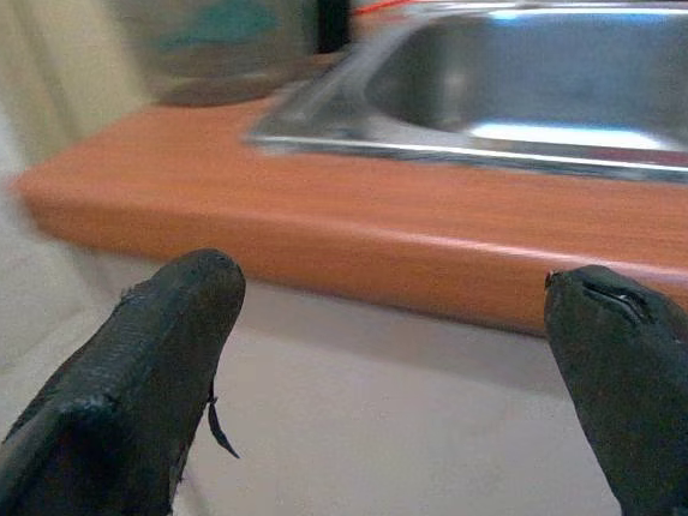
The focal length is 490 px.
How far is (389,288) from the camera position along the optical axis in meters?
0.205

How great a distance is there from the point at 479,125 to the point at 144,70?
1.343ft

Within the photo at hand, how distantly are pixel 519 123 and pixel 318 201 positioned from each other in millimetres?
465

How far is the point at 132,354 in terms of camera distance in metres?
0.064

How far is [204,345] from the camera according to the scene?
8.3cm

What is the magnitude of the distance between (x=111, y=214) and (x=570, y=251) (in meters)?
0.207

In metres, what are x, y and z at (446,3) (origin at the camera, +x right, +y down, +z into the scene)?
(0.121, -0.303, 0.565)

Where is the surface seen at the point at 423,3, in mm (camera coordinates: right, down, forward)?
(96, -308, 576)

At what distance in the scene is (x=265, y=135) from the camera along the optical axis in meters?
0.276

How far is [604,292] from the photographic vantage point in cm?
7.9

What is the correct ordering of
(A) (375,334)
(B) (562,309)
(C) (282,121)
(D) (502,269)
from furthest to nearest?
(C) (282,121)
(A) (375,334)
(D) (502,269)
(B) (562,309)

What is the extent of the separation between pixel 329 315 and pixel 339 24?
30.0 cm

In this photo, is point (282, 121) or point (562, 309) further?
point (282, 121)

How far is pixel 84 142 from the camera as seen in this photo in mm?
298

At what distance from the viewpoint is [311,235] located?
0.675 ft

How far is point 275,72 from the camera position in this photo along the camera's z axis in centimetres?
34.7

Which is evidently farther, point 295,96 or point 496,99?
point 496,99

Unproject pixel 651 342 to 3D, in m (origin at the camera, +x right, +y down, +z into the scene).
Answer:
(0.043, 0.012, 0.067)

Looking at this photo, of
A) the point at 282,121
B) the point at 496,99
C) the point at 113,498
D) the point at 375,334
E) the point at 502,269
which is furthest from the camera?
the point at 496,99

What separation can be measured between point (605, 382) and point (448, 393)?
0.544ft

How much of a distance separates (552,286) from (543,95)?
0.556 m

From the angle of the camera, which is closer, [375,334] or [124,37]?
[375,334]

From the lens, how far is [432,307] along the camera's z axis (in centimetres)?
20.3
